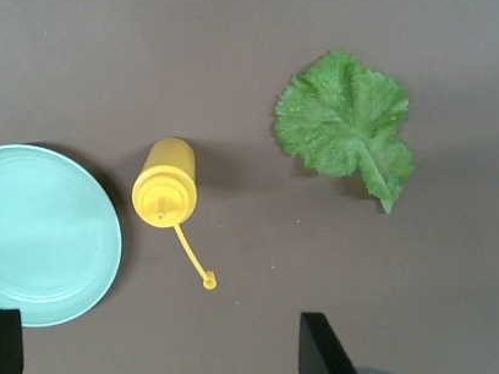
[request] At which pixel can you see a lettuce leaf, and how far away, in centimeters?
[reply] <343, 120>, 46.0 centimetres
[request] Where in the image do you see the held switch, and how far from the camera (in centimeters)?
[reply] held switch not visible
